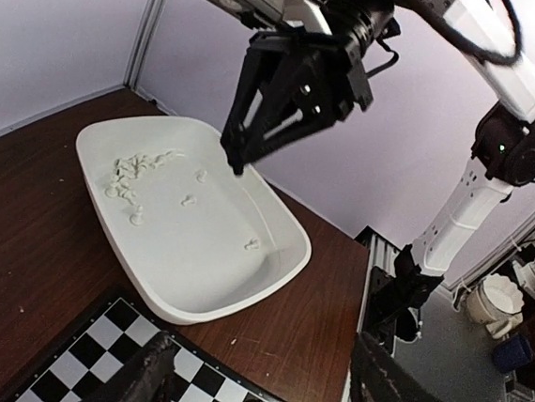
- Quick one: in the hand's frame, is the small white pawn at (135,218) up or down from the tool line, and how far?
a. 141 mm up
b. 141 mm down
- b. 141 mm down
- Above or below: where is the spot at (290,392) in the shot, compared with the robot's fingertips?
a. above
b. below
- b. below
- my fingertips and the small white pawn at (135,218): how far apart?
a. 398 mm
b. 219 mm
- a. 398 mm
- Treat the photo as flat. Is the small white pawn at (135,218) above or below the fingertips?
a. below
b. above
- b. above
